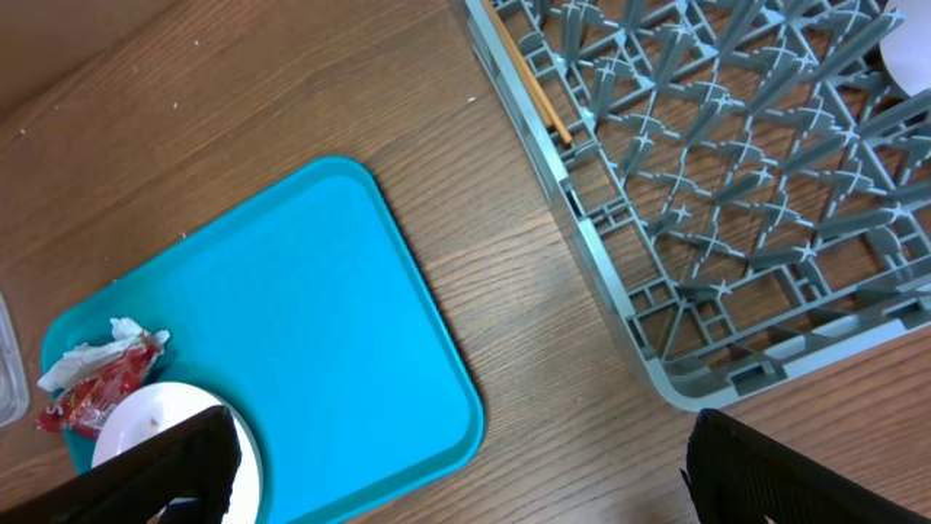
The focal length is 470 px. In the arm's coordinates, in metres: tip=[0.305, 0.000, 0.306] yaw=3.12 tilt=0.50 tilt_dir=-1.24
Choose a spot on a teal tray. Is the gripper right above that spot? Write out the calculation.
Teal tray: pixel (288, 299)
Where the gripper would land: (532, 315)
Error right in the image ≈ -0.231 m
Error up in the image ≈ 0.010 m
Image right, in the arm's axes = (cos(yaw), sin(yaw)) = (cos(3.12), sin(3.12)) = (-1.000, 0.022)
Image up, in the arm's axes = (-sin(yaw), cos(yaw)) = (-0.022, -1.000)
Move = error right × image right + error up × image up = -0.231 × (-1.000, 0.022) + 0.010 × (-0.022, -1.000) = (0.231, -0.015) m
New position = tip + move = (0.305, 0.000) + (0.231, -0.015) = (0.536, -0.015) m
Length of the move = √(0.231² + (-0.015)²) = 0.231 m
Lined up (within 0.02 m)? 0.231 ≥ 0.02, so no
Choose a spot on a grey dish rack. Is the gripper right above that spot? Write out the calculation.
Grey dish rack: pixel (745, 233)
Where the gripper would land: (532, 315)
Error right in the image ≈ 0.166 m
Error up in the image ≈ 0.068 m
Image right, in the arm's axes = (cos(yaw), sin(yaw)) = (cos(3.12), sin(3.12)) = (-1.000, 0.022)
Image up, in the arm's axes = (-sin(yaw), cos(yaw)) = (-0.022, -1.000)
Move = error right × image right + error up × image up = 0.166 × (-1.000, 0.022) + 0.068 × (-0.022, -1.000) = (-0.167, -0.064) m
New position = tip + move = (0.305, 0.000) + (-0.167, -0.064) = (0.138, -0.064) m
Length of the move = √((-0.167)² + (-0.064)²) = 0.179 m
Lined up (within 0.02 m)? 0.179 ≥ 0.02, so no
